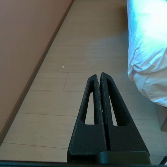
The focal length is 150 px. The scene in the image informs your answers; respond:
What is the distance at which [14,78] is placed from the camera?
968mm

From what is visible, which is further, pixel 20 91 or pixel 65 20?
pixel 65 20

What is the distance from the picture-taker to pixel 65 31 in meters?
1.71

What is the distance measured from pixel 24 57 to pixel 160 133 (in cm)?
98.1

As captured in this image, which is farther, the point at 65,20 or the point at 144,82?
the point at 65,20

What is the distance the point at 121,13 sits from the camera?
191.9 centimetres

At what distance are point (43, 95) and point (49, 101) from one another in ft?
0.27

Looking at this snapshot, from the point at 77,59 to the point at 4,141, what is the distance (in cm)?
82.7

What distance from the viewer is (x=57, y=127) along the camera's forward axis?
2.879ft

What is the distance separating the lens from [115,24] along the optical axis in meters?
1.73

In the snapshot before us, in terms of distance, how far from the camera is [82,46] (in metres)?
1.47

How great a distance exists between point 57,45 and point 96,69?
1.815ft

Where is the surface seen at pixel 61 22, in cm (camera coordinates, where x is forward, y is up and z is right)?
(182.9, 74.3, -26.8)

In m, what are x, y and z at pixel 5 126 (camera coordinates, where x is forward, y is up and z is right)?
(0.884, -0.250, -0.454)

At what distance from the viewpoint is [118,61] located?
1247 mm

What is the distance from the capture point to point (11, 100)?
94.0cm

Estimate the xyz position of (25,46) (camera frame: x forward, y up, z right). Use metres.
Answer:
(1.083, 0.263, -0.413)

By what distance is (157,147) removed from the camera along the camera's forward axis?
731 mm

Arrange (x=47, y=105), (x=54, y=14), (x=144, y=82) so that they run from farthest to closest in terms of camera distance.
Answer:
(x=54, y=14) > (x=47, y=105) > (x=144, y=82)

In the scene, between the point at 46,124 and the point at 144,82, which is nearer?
the point at 144,82

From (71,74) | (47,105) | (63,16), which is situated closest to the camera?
(47,105)

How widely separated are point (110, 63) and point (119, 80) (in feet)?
0.69

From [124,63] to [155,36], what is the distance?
0.79 metres
